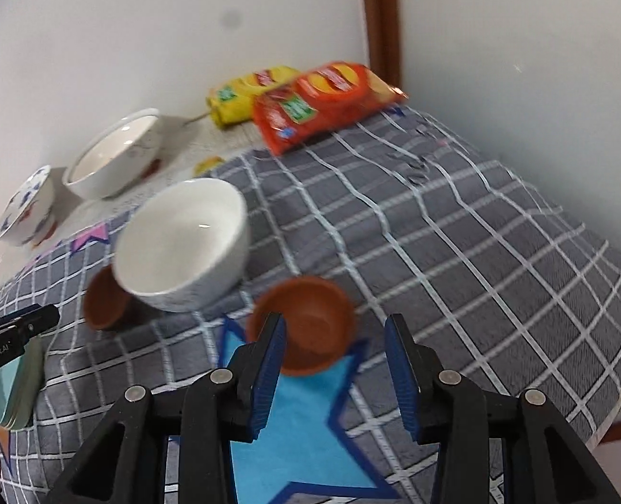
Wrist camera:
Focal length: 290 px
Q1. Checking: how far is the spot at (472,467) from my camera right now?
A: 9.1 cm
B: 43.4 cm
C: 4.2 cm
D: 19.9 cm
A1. C

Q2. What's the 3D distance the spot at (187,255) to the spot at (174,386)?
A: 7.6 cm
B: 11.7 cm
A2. B

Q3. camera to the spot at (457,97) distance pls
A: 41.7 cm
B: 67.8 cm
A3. A

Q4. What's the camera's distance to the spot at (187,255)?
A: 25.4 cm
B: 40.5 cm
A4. A

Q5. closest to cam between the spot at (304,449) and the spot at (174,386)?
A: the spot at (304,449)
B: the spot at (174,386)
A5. A

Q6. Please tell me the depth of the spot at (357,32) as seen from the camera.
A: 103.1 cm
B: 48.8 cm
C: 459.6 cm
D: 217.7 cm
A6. B

